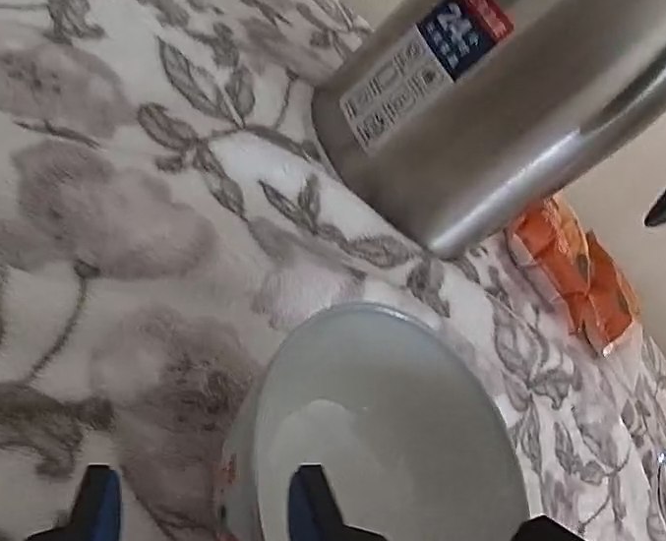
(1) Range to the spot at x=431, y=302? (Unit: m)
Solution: 0.290
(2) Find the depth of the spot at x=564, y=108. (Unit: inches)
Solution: 10.0
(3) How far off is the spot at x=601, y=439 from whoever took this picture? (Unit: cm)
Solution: 36.3
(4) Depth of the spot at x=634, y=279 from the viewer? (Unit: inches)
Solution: 22.8
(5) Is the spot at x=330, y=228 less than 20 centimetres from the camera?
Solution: no
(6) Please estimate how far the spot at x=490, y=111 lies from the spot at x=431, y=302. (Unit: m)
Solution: 0.094
